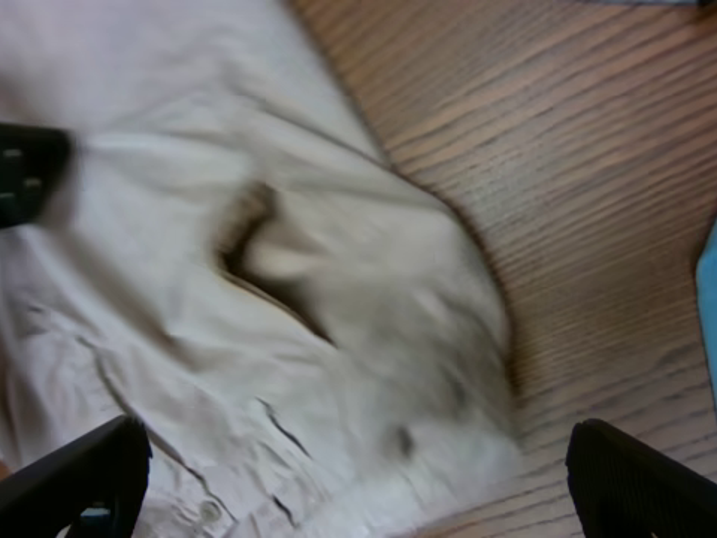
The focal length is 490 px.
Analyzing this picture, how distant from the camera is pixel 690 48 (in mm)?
219

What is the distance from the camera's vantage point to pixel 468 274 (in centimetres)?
26.8

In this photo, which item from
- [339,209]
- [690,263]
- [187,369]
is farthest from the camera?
[187,369]

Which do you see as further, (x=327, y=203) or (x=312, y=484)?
(x=312, y=484)

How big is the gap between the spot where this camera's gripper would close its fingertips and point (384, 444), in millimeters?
217

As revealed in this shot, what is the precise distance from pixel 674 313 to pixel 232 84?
288mm

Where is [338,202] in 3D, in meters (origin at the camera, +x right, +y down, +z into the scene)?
(-0.012, -0.040, 0.294)

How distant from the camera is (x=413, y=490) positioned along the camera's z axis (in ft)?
0.973

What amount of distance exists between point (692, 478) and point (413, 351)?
0.722ft

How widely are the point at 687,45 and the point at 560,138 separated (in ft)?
0.213

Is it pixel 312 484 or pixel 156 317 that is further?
pixel 156 317

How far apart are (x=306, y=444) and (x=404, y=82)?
0.233m

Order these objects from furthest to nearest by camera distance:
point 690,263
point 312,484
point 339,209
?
1. point 312,484
2. point 339,209
3. point 690,263

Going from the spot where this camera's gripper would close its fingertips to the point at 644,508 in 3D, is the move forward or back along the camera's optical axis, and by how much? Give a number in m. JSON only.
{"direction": "back", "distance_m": 0.024}

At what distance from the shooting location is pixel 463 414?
278 mm

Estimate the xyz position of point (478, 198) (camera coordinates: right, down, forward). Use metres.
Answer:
(0.066, -0.039, 0.265)

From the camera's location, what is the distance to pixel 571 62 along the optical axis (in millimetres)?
238

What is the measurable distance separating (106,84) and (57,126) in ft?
0.194

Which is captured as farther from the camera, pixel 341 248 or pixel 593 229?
pixel 341 248

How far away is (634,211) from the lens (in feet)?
0.775

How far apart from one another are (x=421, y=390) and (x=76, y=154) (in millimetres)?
311

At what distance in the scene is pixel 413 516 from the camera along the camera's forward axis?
0.301 m

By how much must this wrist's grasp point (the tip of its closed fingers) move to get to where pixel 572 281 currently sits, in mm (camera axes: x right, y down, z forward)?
(112, -28, 157)

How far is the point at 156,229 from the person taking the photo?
0.353 meters

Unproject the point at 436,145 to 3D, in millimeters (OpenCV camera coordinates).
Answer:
(44, -69, 270)

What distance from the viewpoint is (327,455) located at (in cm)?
31.5

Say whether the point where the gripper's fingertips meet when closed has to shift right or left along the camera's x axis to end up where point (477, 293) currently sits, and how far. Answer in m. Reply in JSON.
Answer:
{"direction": "right", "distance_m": 0.066}
